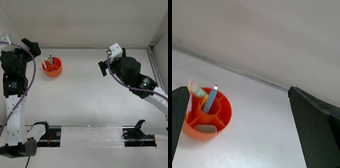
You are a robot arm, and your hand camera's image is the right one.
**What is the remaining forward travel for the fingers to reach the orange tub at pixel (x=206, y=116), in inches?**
About 4.4 in.

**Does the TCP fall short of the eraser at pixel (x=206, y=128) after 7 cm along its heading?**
Yes

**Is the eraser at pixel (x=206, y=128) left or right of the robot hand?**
I'd say left.

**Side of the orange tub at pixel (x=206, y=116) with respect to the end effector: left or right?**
Looks like left.

